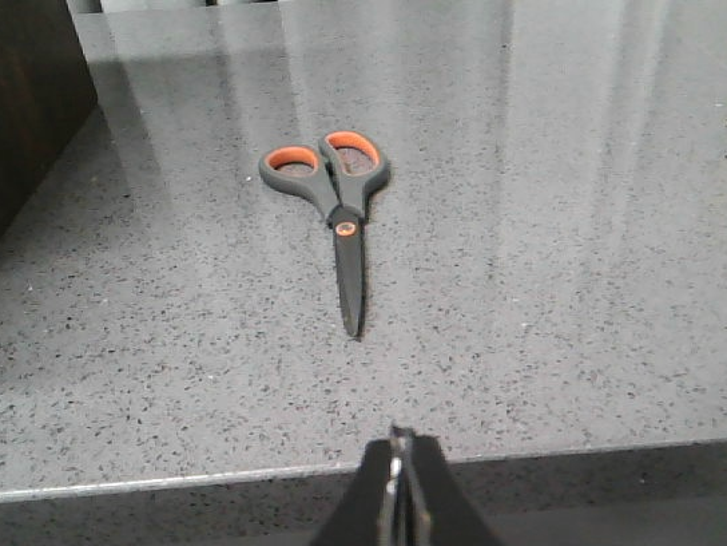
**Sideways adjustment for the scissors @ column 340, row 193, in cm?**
3.4 to the left

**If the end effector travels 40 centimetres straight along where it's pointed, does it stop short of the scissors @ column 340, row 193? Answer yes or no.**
No.

